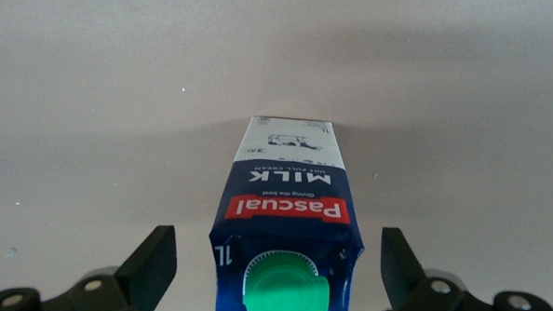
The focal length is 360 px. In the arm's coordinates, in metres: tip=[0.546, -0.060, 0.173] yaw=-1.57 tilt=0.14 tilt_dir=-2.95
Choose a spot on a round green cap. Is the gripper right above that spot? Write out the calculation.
Round green cap: pixel (286, 295)
Spot straight below the gripper: (278, 249)
Offset right in the image ~ 0.003 m
Offset up in the image ~ -0.009 m
Image right, in the arm's axes = (cos(yaw), sin(yaw)) = (cos(-1.57), sin(-1.57)) = (0.001, -1.000)
Image up, in the arm's axes = (-sin(yaw), cos(yaw)) = (1.000, 0.001)
Move = offset right * image right + offset up * image up = 0.003 * (0.001, -1.000) + (-0.009) * (1.000, 0.001) = (-0.009, -0.003) m
Goal = tip + move = (0.546, -0.060) + (-0.009, -0.003) = (0.537, -0.063) m
Distance to move = sqrt((-0.009)**2 + (-0.003)**2) = 0.009 m
Lined up (within 0.02 m)? 0.009 < 0.02, so yes
